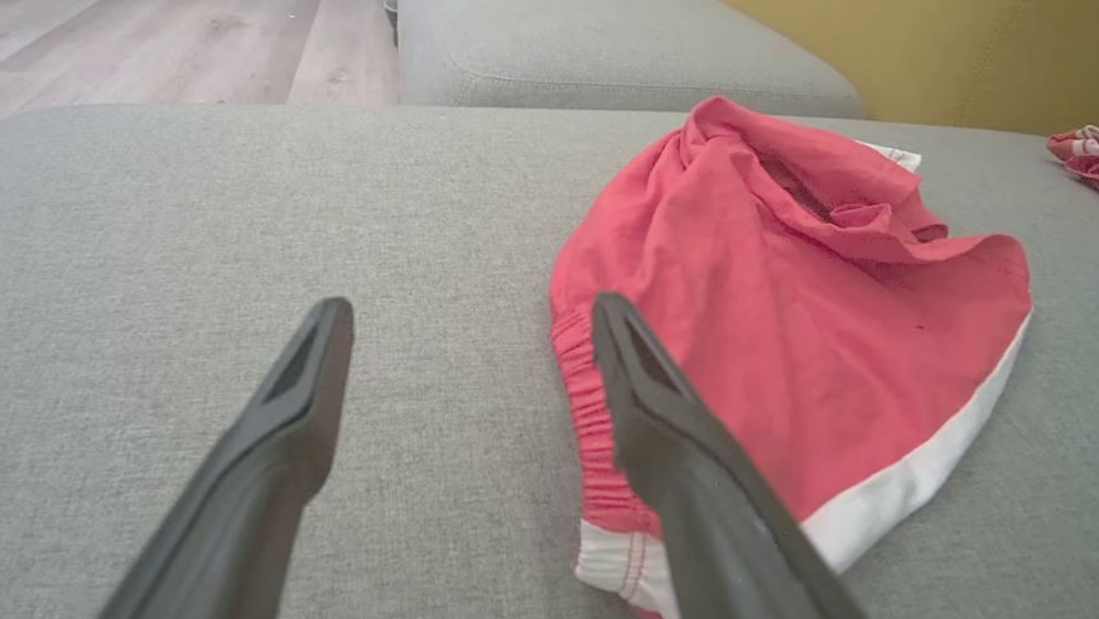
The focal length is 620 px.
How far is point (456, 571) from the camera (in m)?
0.19
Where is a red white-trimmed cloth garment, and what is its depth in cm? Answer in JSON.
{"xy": [835, 317], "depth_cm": 26.4}
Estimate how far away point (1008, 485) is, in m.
0.22
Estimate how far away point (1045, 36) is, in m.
0.65
